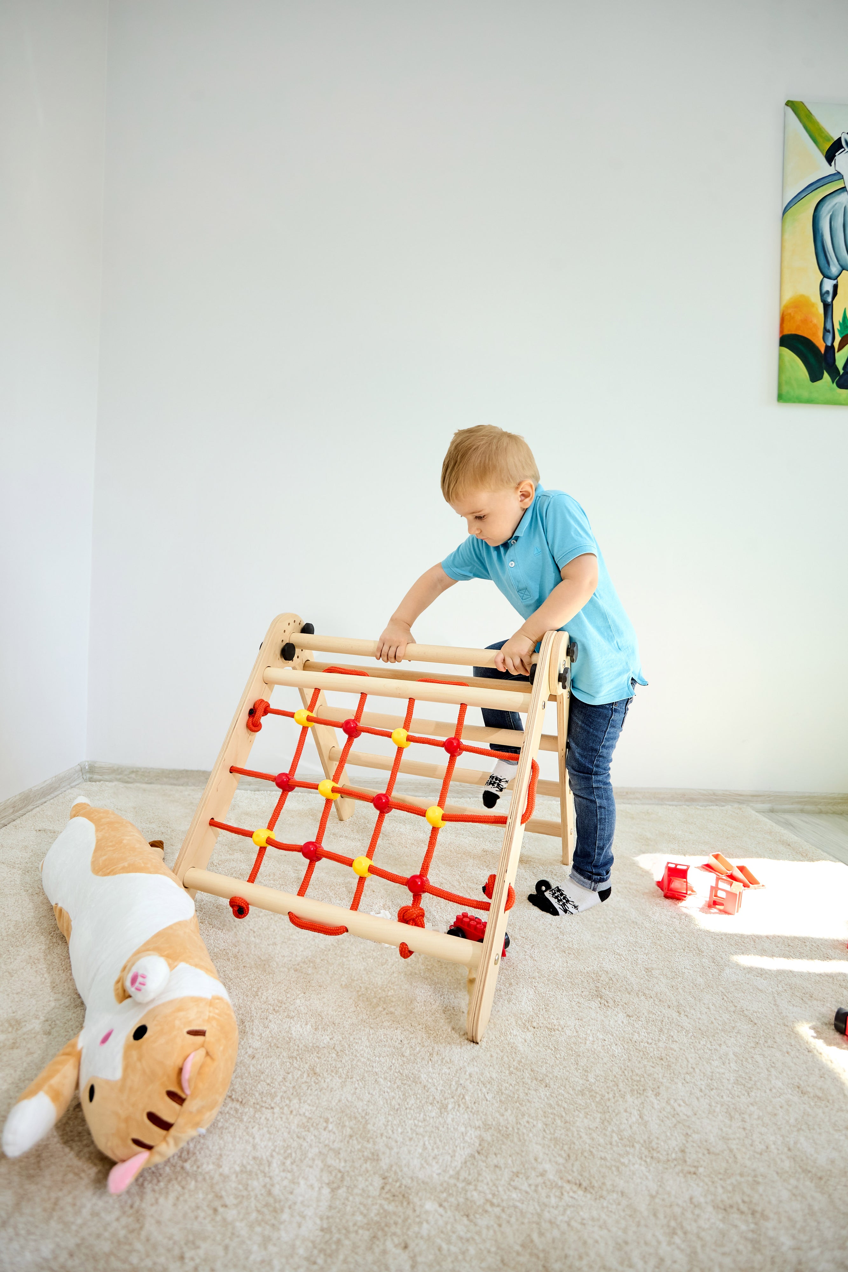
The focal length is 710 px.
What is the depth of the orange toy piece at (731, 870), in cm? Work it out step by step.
Opposite edges: (707, 861), (764, 887)
Real size ≈ 14.3 cm
Size in pixels = √((764 − 707)² + (887 − 861)²) = 63 px
Distance = focal length × real size / size in pixels = 710 × 14.3 / 63 = 161.2 cm
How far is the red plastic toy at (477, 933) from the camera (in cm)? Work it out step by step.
Opposite edges: (454, 921), (509, 944)
Real size ≈ 10.1 cm
Size in pixels = √((509 − 454)² + (944 − 921)²) = 60 px
Distance = focal length × real size / size in pixels = 710 × 10.1 / 60 = 119.5 cm
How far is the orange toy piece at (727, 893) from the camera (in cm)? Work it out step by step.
Opposite edges: (730, 875), (721, 912)
Real size ≈ 7.8 cm
Size in pixels = √((730 − 721)² + (912 − 875)²) = 38 px
Distance = focal length × real size / size in pixels = 710 × 7.8 / 38 = 145.7 cm
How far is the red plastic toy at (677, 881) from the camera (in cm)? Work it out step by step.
Opposite edges: (676, 862), (677, 901)
Real size ≈ 7.9 cm
Size in pixels = √((677 − 676)² + (901 − 862)²) = 39 px
Distance = focal length × real size / size in pixels = 710 × 7.9 / 39 = 143.8 cm
